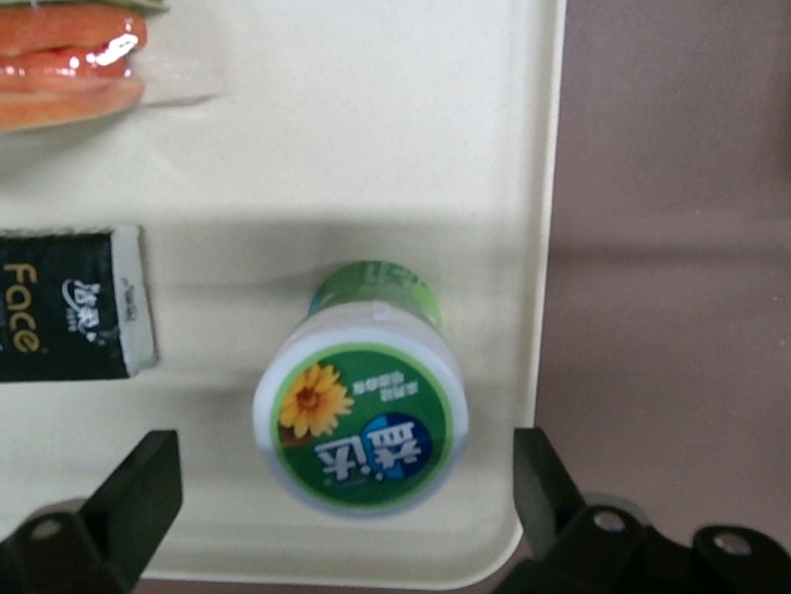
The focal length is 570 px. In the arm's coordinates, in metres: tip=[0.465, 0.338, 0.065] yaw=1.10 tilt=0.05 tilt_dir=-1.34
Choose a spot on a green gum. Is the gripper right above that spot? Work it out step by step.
Green gum: at (359, 418)
Where the gripper would land: (352, 435)
Error right in the image ~ 0.004 m
Error up in the image ~ 0.011 m
Image right, in the arm's axes = (cos(yaw), sin(yaw)) = (cos(1.10), sin(1.10)) = (0.454, 0.891)
Image up, in the arm's axes = (-sin(yaw), cos(yaw)) = (-0.891, 0.454)
Move = error right * image right + error up * image up = 0.004 * (0.454, 0.891) + 0.011 * (-0.891, 0.454) = (-0.008, 0.009) m
Goal = tip + move = (0.465, 0.338) + (-0.008, 0.009) = (0.457, 0.347) m
Length of the move = sqrt((-0.008)**2 + 0.009**2) = 0.012 m
Lined up (within 0.02 m)? 0.012 < 0.02, so yes
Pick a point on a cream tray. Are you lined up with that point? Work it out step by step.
Cream tray: at (396, 60)
Where the gripper would land: (352, 435)
Error right in the image ~ 0.013 m
Error up in the image ~ 0.107 m
Image right, in the arm's axes = (cos(yaw), sin(yaw)) = (cos(1.10), sin(1.10)) = (0.454, 0.891)
Image up, in the arm's axes = (-sin(yaw), cos(yaw)) = (-0.891, 0.454)
Move = error right * image right + error up * image up = 0.013 * (0.454, 0.891) + 0.107 * (-0.891, 0.454) = (-0.089, 0.060) m
Goal = tip + move = (0.465, 0.338) + (-0.089, 0.060) = (0.376, 0.398) m
Length of the move = sqrt((-0.089)**2 + 0.060**2) = 0.107 m
Lined up (within 0.02 m)? 0.107 >= 0.02, so no
